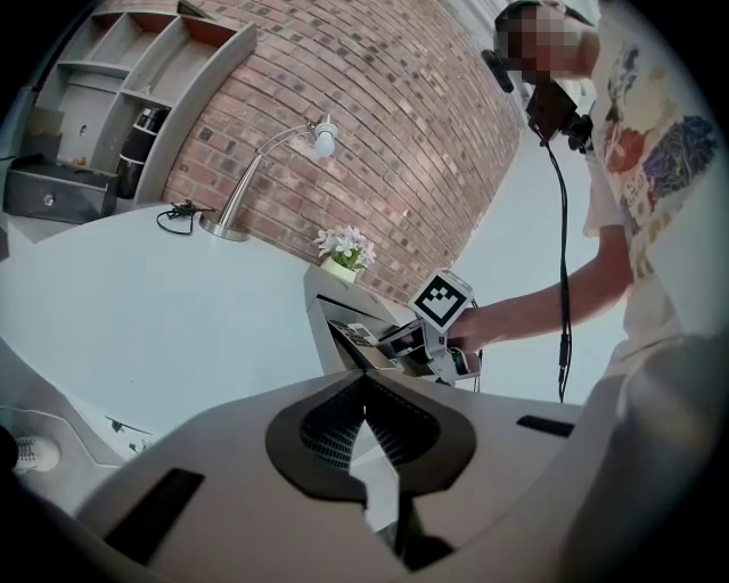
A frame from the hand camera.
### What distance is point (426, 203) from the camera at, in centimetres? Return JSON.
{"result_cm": 75.1}

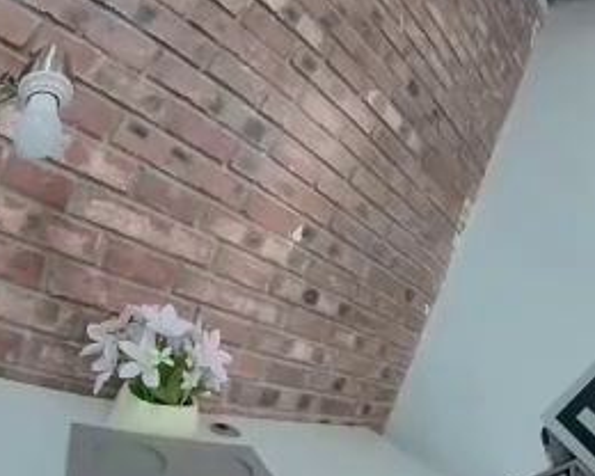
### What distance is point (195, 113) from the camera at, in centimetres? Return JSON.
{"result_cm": 61.2}

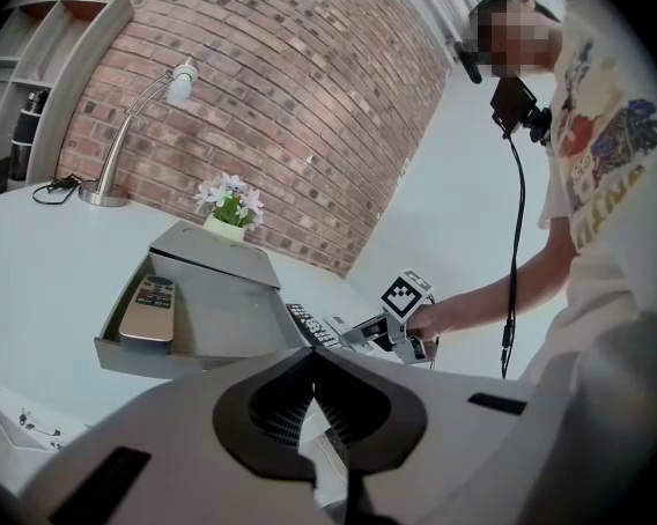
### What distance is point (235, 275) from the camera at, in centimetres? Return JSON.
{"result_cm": 27.6}

